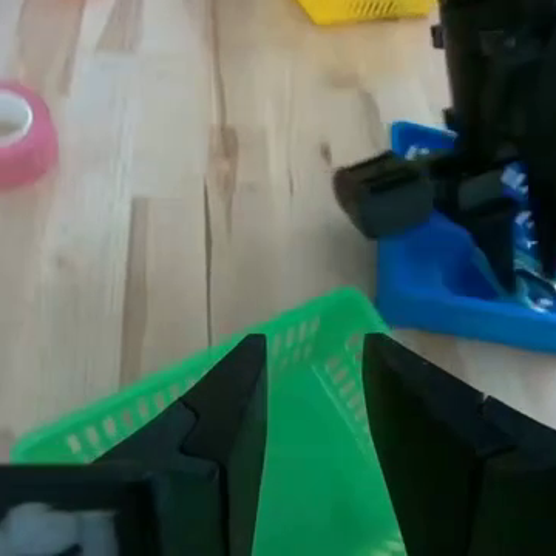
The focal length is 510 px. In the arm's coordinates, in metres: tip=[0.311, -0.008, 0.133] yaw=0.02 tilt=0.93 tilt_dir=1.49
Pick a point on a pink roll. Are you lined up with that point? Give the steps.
Pink roll: at (0, 152)
Spot straight below the gripper: (259, 484)
Error right in the image ≈ -0.148 m
Error up in the image ≈ 0.158 m
Image right, in the arm's axes = (cos(yaw), sin(yaw)) = (cos(0.02), sin(0.02)) = (1.000, 0.020)
Image up, in the arm's axes = (-sin(yaw), cos(yaw)) = (-0.020, 1.000)
Move = error right × image right + error up × image up = -0.148 × (1.000, 0.020) + 0.158 × (-0.020, 1.000) = (-0.151, 0.155) m
Target = tip + move = (0.311, -0.008) + (-0.151, 0.155) = (0.160, 0.147) m
Distance to move = √((-0.151)² + 0.155²) = 0.216 m
Lined up (within 0.02 m)? 0.216 ≥ 0.02, so no
